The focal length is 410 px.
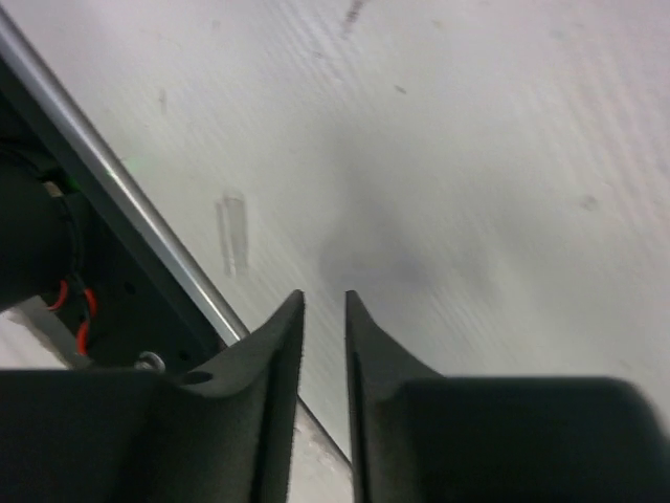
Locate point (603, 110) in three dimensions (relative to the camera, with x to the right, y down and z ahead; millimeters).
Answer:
(79, -44, 122)

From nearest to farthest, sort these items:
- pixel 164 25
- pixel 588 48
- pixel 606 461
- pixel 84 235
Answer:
1. pixel 606 461
2. pixel 588 48
3. pixel 164 25
4. pixel 84 235

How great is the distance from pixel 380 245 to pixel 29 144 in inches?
5.87

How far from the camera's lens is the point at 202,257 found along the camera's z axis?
0.18 metres

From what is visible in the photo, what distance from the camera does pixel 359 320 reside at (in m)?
0.12

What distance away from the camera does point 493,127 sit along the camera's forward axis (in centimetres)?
13.2

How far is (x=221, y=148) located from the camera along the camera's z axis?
0.527 ft

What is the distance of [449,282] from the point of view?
6.15 inches

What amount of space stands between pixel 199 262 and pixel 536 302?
0.464 ft

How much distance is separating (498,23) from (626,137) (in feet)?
0.17

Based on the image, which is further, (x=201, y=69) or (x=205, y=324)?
(x=205, y=324)

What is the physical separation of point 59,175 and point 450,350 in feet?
0.58

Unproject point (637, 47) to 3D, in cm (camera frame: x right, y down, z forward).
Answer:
(8.4, -5.9, 11.5)

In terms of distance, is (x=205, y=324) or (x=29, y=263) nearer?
(x=29, y=263)

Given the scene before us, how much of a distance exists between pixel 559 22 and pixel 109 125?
0.559 feet

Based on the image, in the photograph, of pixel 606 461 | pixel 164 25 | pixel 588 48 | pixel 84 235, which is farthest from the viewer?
pixel 84 235

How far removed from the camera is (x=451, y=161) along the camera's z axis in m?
0.14

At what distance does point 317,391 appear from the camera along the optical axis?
194 millimetres

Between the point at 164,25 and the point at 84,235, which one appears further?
the point at 84,235

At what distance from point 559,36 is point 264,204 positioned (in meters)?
0.12

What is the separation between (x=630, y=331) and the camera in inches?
5.69

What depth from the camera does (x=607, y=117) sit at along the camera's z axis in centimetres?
12.3

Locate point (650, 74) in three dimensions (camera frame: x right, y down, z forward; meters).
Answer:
(0.089, -0.052, 0.116)
